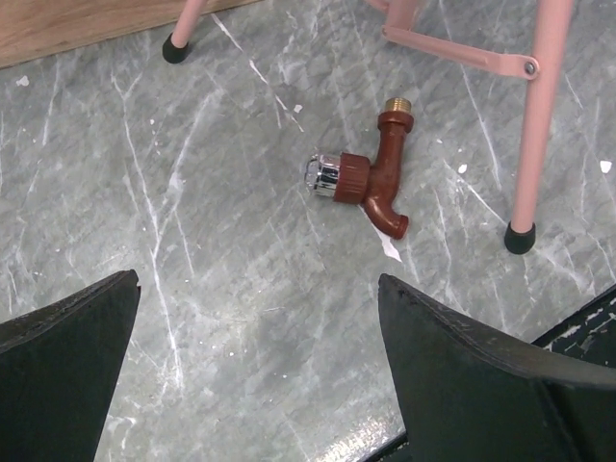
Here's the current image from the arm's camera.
more distant of pixel (160, 39) / pixel (89, 397): Pixel (160, 39)
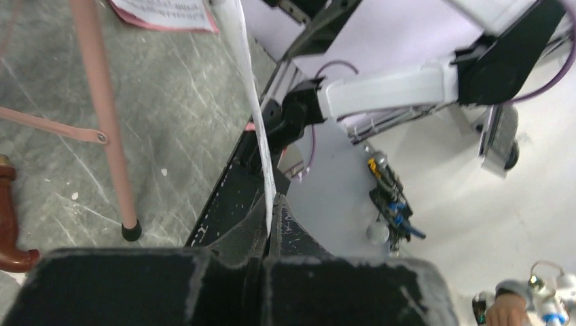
more distant of pixel (143, 142) / pixel (435, 168): Pixel (435, 168)
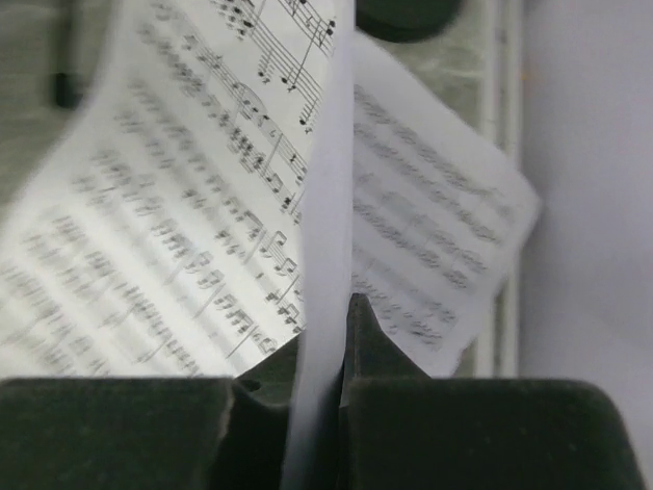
more distant of pixel (563, 431) / pixel (43, 318): Pixel (43, 318)
